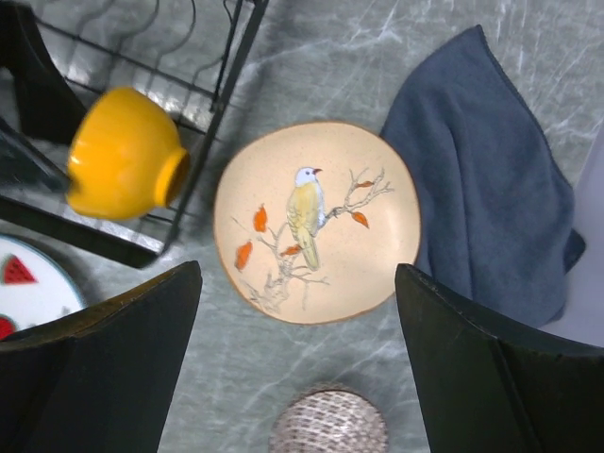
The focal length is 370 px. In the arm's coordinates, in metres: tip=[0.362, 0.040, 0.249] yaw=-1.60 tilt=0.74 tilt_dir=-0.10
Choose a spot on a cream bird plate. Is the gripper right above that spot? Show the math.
Cream bird plate: pixel (317, 209)
Spot straight below the gripper: (291, 212)
Offset right in the picture ~ 0.026 m
Offset up in the picture ~ 0.003 m
Picture right, in the arm's axes = (cos(yaw), sin(yaw)) = (cos(-1.60), sin(-1.60)) = (-0.029, -1.000)
Picture up, in the arm's axes = (-sin(yaw), cos(yaw)) = (1.000, -0.029)
Move = offset right * picture right + offset up * picture up = 0.026 * (-0.029, -1.000) + 0.003 * (1.000, -0.029) = (0.002, -0.026) m
Goal = tip + move = (0.362, 0.040) + (0.002, -0.026) = (0.364, 0.014) m
Length of the move = sqrt(0.002**2 + (-0.026)**2) = 0.026 m
Lined up (within 0.02 m)? 0.026 >= 0.02, so no
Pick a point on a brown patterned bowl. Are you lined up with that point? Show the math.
Brown patterned bowl: pixel (330, 419)
Spot straight below the gripper: (291, 212)
Offset right in the picture ~ 0.037 m
Offset up in the picture ~ -0.199 m
Picture right, in the arm's axes = (cos(yaw), sin(yaw)) = (cos(-1.60), sin(-1.60)) = (-0.029, -1.000)
Picture up, in the arm's axes = (-sin(yaw), cos(yaw)) = (1.000, -0.029)
Move = offset right * picture right + offset up * picture up = 0.037 * (-0.029, -1.000) + (-0.199) * (1.000, -0.029) = (-0.200, -0.031) m
Goal = tip + move = (0.362, 0.040) + (-0.200, -0.031) = (0.162, 0.009) m
Length of the move = sqrt((-0.200)**2 + (-0.031)**2) = 0.202 m
Lined up (within 0.02 m)? 0.202 >= 0.02, so no
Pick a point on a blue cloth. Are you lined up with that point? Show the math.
Blue cloth: pixel (500, 241)
Spot straight below the gripper: (291, 212)
Offset right in the picture ~ 0.222 m
Offset up in the picture ~ -0.032 m
Picture right, in the arm's axes = (cos(yaw), sin(yaw)) = (cos(-1.60), sin(-1.60)) = (-0.029, -1.000)
Picture up, in the arm's axes = (-sin(yaw), cos(yaw)) = (1.000, -0.029)
Move = offset right * picture right + offset up * picture up = 0.222 * (-0.029, -1.000) + (-0.032) * (1.000, -0.029) = (-0.038, -0.221) m
Goal = tip + move = (0.362, 0.040) + (-0.038, -0.221) = (0.324, -0.181) m
Length of the move = sqrt((-0.038)**2 + (-0.221)**2) = 0.224 m
Lined up (within 0.02 m)? 0.224 >= 0.02, so no
